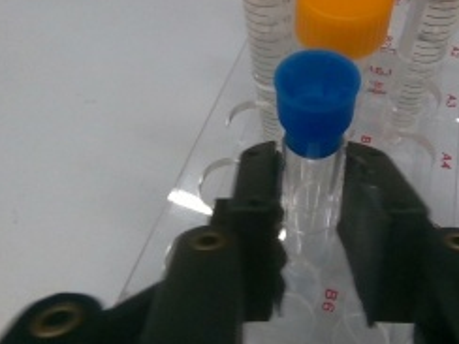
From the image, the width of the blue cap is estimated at 1.3 cm.
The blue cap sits 6.9 cm from the camera.
